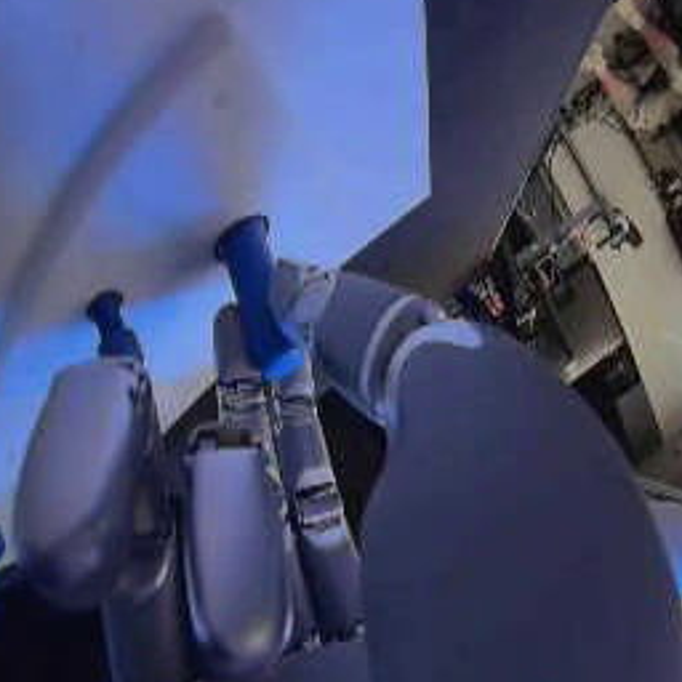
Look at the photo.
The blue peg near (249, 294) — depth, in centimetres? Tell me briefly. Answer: Measured from the camera, the blue peg near (249, 294) is 11.9 cm away.
